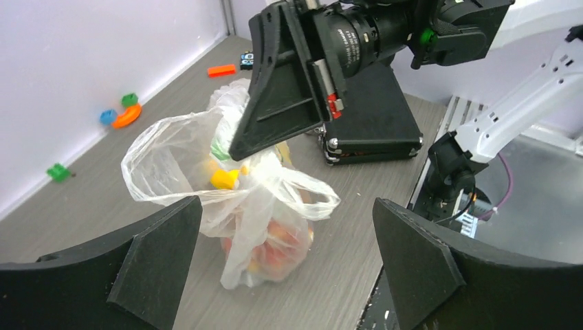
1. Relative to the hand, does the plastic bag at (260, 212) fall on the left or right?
To bring the tool in line with the plastic bag at (260, 212), nudge it left.
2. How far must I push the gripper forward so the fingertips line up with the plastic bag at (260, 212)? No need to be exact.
Along the gripper's pointing direction, the plastic bag at (260, 212) lies ahead of the fingertips by 2in.
